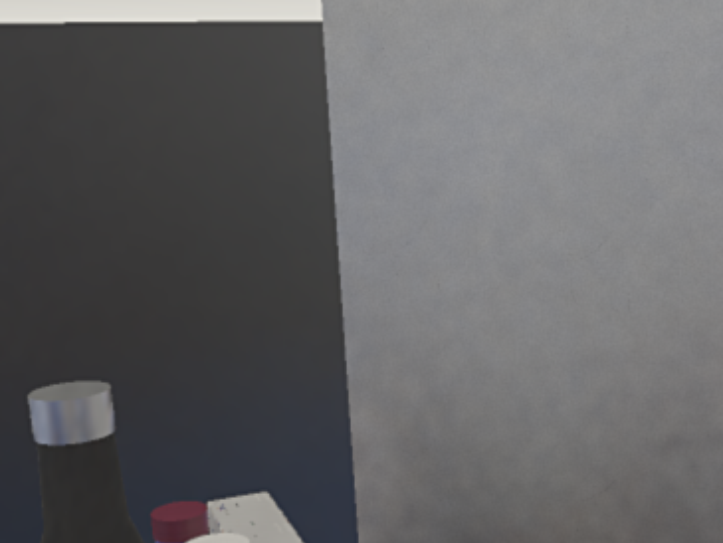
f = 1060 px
Please report the distance between the lens and pixel column 58, row 187.
A: 16.7 inches B: 34.4 inches
B
Distance from camera to pixel column 300, row 452: does it exceed 87 inches?
A: Yes B: No
B
What's the range from the camera to pixel column 525, row 74?
A: 8.0 inches B: 15.4 inches
B
how far apart pixel column 646, row 88 and pixel column 197, row 58
A: 23.3 inches B: 15.9 inches
A
Say which is nearer to the lens: pixel column 698, row 349 or pixel column 197, row 58.
A: pixel column 698, row 349 B: pixel column 197, row 58
A
What is the direct line distance between pixel column 622, row 421 and pixel column 300, row 452?
A: 23.8 inches B: 126.4 inches C: 72.5 inches D: 41.5 inches
A
What is the Euclidean distance between pixel column 525, row 74 and pixel column 698, row 349?
A: 4.7 inches B: 2.4 inches C: 1.2 inches D: 0.6 inches
A
